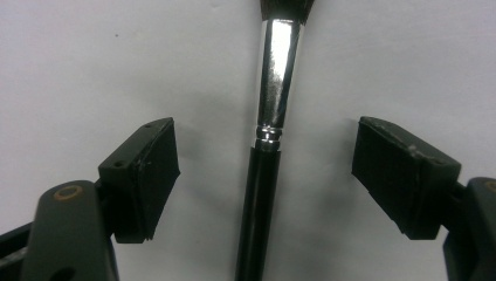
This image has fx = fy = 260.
Prompt: Does the silver ferrule seen at (281, 31) measure over 0.03 metres across? Answer yes or no.
Response: no

Prompt: In the displayed image, does the silver ferrule seen at (281, 31) lie down or up relative to the black handle seen at (263, 160)?
Response: up

Prompt: Should the makeup brush seen at (284, 13) go down or up in the frame in order to reach the black handle seen at (263, 160)?
Response: down

